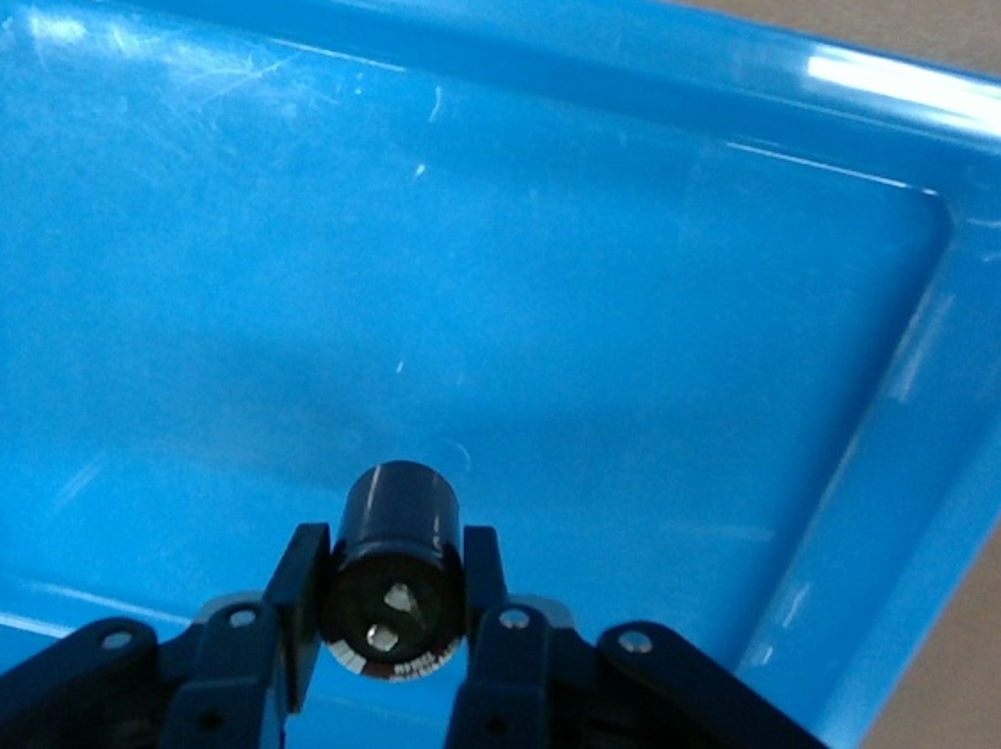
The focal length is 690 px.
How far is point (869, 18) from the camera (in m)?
0.162
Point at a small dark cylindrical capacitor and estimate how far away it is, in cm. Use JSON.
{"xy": [393, 605], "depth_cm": 13.7}
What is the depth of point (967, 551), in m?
0.176
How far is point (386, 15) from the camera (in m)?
0.144
